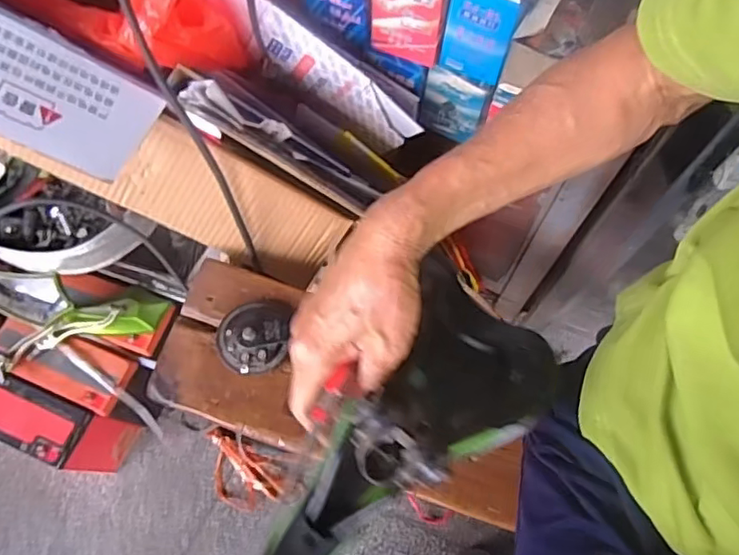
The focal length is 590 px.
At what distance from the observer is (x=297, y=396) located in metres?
0.349

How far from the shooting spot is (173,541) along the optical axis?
2.915ft

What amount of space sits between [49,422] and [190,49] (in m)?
0.528

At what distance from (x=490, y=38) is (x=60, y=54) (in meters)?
0.347

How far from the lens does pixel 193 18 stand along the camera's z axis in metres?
0.565

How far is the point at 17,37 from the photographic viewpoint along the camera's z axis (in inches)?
19.53

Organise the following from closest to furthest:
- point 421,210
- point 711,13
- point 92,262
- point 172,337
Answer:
1. point 711,13
2. point 421,210
3. point 172,337
4. point 92,262

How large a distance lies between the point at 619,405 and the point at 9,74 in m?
0.513

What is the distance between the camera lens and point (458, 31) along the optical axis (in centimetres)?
50.8

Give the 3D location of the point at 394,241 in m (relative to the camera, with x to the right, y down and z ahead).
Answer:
(0.014, -0.019, 0.318)

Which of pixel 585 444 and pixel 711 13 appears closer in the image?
pixel 711 13

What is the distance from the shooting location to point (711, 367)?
32.6 cm

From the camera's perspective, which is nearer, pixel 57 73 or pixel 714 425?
pixel 714 425

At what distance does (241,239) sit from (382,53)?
0.225 meters

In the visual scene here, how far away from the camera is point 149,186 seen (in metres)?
0.580

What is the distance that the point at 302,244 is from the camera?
63.1cm

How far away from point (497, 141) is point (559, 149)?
3.9 cm

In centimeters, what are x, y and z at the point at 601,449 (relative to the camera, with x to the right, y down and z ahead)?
(15.8, 11.8, 38.8)

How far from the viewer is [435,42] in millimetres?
524

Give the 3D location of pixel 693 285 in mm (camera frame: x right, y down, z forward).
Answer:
(184, 4, 321)

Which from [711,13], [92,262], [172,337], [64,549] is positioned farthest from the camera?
[64,549]

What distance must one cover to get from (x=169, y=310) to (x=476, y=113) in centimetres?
49.2

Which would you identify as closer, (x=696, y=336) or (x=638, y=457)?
(x=696, y=336)
